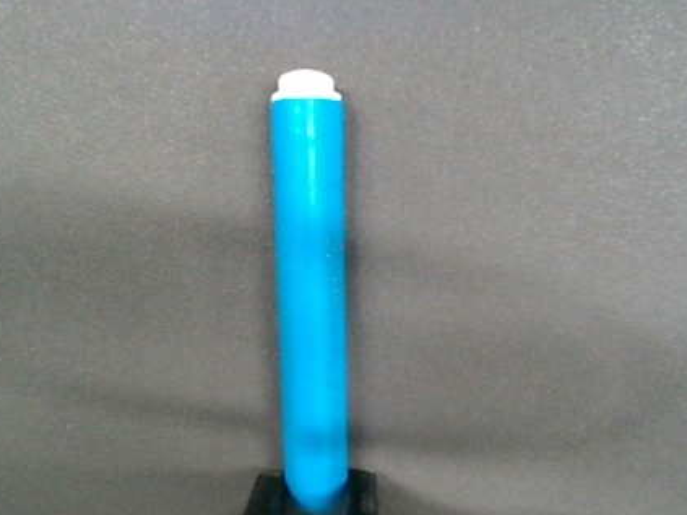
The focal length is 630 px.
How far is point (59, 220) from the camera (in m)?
0.150
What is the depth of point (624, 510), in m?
0.159
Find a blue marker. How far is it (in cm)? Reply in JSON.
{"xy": [304, 104], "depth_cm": 12.9}
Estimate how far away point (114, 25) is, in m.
0.142
